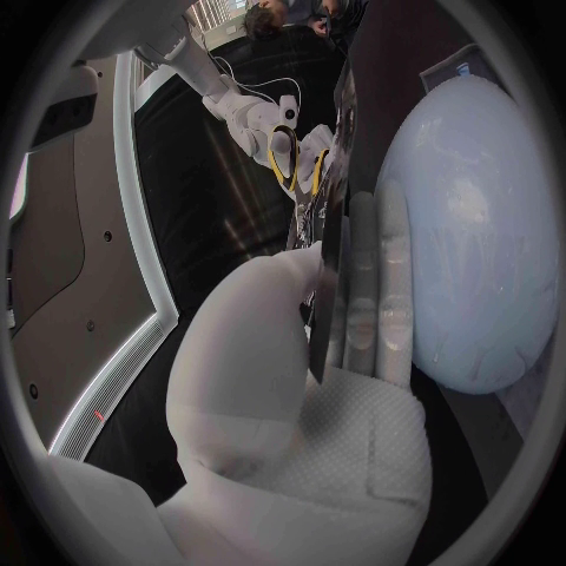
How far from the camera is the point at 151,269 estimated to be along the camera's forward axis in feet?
3.502

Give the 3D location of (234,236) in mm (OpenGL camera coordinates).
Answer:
(-380, 279, -1156)

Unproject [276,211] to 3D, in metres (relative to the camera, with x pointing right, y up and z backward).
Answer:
(-0.059, 0.407, -1.109)

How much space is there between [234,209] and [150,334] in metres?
1.085

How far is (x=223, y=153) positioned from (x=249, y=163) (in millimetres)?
199

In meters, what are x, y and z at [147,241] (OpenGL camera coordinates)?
(-1.110, 0.270, -1.016)

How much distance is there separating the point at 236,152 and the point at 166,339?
1.365 m

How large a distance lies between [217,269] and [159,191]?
0.711 meters

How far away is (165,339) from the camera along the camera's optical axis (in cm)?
118.9

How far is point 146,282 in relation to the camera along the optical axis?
3.419ft

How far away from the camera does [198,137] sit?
2.911 feet

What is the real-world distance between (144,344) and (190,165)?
117.6 cm

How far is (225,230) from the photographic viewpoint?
1.138 m

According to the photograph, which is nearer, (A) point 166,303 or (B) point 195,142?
(B) point 195,142

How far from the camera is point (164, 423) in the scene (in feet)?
1.873

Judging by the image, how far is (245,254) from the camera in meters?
1.198

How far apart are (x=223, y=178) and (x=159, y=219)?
61.0cm

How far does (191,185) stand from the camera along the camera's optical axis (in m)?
1.000

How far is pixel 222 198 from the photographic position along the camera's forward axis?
1.059 metres
